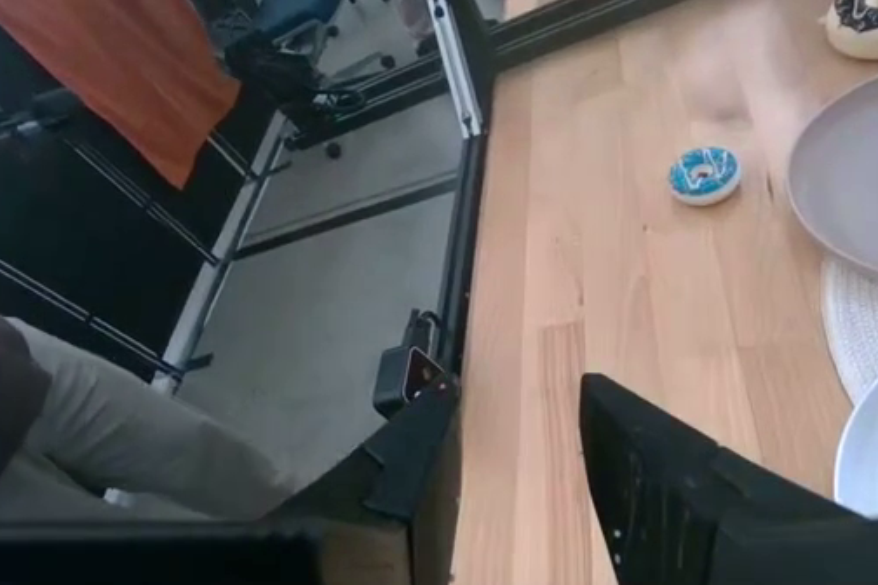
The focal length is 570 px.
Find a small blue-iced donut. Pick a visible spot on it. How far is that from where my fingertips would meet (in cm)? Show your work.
Where the fingertips would meet: at (528, 403), depth ≈ 10.9 cm
Small blue-iced donut: at (706, 173), depth ≈ 40.9 cm
Forward = object depth − fingertip depth = 40.9 − 10.9 = 30.0 cm
Right of the fingertips ≈ 15.9 cm
Down from the fingertips ≈ -11.6 cm
Distance = √(forward² + right² + down²) = √(30.0² + 15.9² + (-11.6)²) = 35.9 cm
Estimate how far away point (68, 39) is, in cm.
212.3
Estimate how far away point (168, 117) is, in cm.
245.5
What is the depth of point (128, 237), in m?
2.179
